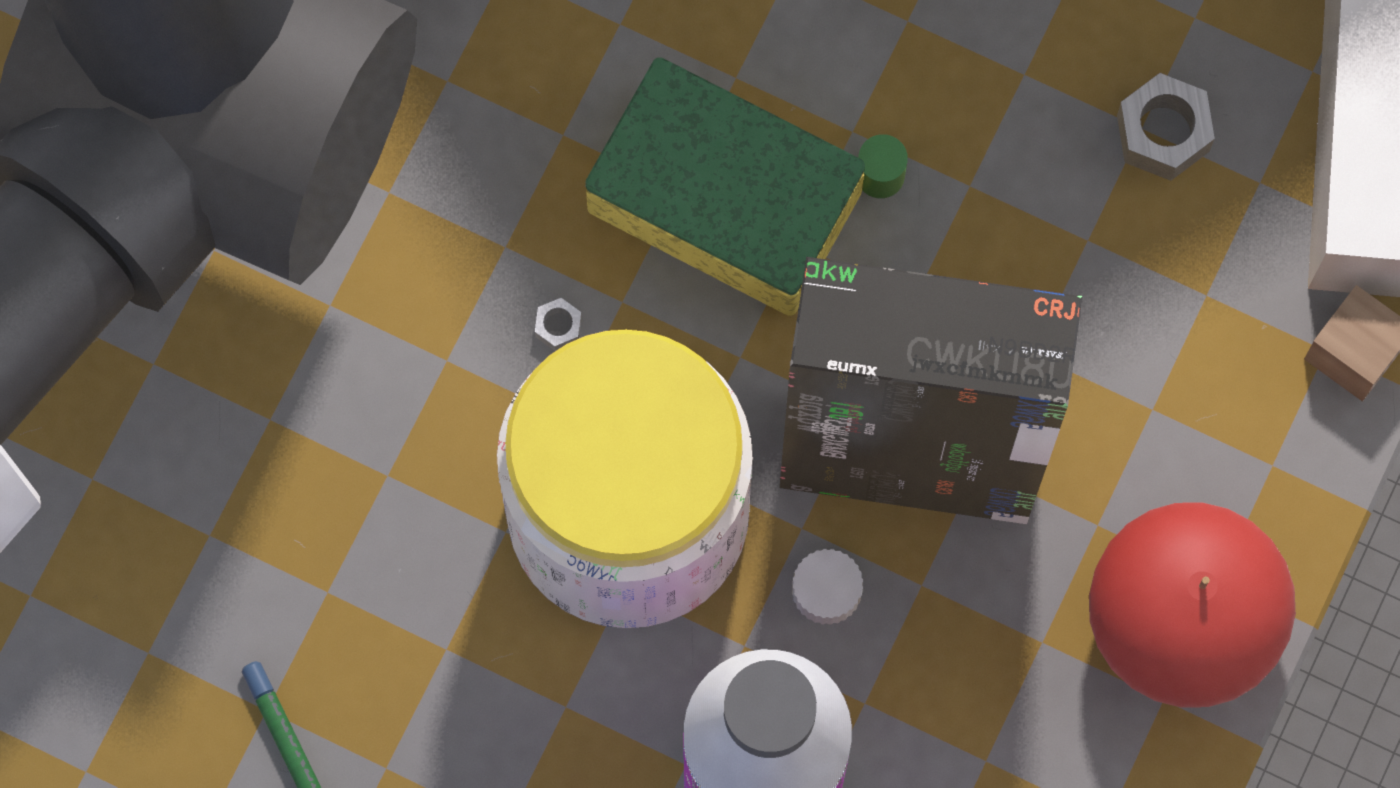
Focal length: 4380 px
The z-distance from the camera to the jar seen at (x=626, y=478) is five feet.
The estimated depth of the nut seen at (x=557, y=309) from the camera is five feet.
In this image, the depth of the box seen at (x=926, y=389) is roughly five feet.
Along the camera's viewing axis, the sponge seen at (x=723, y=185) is five feet out.
